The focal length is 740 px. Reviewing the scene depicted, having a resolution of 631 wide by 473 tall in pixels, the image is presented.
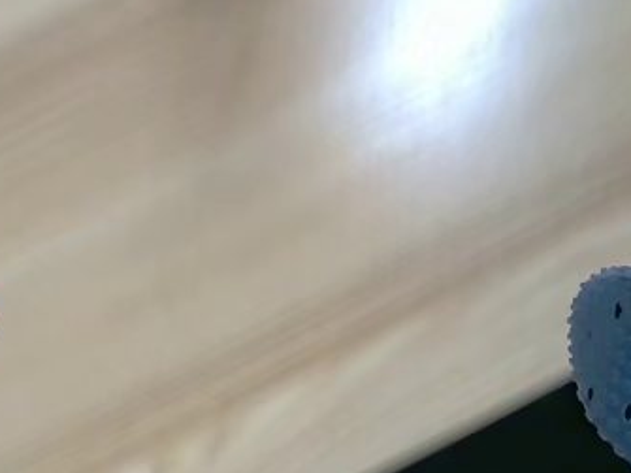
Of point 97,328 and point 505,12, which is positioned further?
point 505,12

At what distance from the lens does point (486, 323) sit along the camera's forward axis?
0.235 metres

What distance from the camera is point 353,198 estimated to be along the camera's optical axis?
0.248 metres

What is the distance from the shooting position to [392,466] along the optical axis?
0.227 m

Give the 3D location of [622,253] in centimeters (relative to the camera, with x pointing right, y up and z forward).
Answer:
(9.2, -0.5, 23.8)

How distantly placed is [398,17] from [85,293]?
0.144 meters

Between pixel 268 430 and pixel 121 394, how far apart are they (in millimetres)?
49

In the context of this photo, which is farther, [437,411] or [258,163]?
[258,163]

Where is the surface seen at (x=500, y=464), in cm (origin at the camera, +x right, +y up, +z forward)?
(10.5, -13.1, 43.5)

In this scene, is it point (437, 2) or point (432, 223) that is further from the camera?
point (437, 2)

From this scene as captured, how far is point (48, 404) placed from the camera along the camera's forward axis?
23.4cm

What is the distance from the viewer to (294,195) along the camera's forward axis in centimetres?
25.0

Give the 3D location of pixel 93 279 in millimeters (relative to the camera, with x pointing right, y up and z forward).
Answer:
(-76, -15, 245)

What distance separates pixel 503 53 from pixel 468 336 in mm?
96

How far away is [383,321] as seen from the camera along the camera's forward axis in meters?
0.236

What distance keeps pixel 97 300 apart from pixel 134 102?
0.240 feet

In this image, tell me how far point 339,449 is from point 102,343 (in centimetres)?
8.4

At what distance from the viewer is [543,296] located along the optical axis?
0.773 feet

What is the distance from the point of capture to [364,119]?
0.255 metres

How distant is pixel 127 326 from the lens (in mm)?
240

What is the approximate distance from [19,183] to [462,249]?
15.4cm
